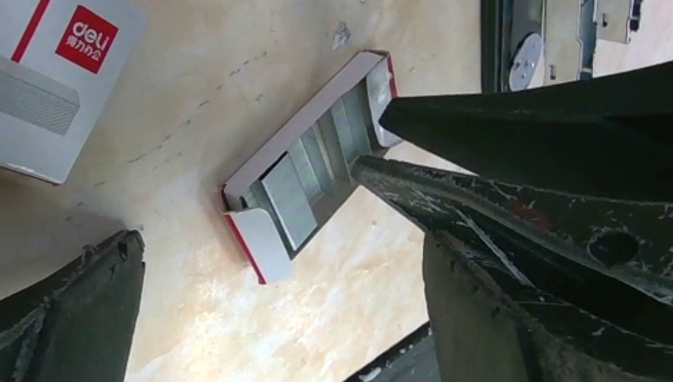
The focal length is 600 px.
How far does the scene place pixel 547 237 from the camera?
13.6cm

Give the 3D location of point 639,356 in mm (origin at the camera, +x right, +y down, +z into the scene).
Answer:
(38, 21, 79)

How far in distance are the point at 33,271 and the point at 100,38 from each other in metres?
0.057

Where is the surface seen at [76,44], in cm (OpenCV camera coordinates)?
(-4.8, -2.7, 10.5)

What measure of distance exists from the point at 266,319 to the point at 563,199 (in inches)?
4.51

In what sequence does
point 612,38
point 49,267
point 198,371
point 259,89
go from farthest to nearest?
point 612,38 → point 198,371 → point 259,89 → point 49,267

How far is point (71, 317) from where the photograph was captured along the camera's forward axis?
9.6 centimetres

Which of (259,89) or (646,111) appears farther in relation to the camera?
(259,89)

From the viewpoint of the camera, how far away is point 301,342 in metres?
0.239

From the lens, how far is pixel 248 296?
198 mm

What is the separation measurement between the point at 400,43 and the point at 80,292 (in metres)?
0.147

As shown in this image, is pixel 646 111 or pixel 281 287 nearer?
pixel 646 111

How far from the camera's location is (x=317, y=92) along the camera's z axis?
0.184m

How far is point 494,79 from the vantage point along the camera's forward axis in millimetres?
272

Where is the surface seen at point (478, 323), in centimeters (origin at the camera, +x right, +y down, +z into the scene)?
(2.5, 2.4, 11.2)

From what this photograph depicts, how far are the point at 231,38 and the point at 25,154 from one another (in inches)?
2.46

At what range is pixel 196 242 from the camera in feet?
0.553

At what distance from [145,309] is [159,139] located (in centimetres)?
5.1

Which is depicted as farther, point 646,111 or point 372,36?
point 372,36

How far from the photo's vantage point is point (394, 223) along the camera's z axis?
0.262m

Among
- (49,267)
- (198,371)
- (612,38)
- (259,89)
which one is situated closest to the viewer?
(49,267)

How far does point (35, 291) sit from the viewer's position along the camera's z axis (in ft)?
0.322

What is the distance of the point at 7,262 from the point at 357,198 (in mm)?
133
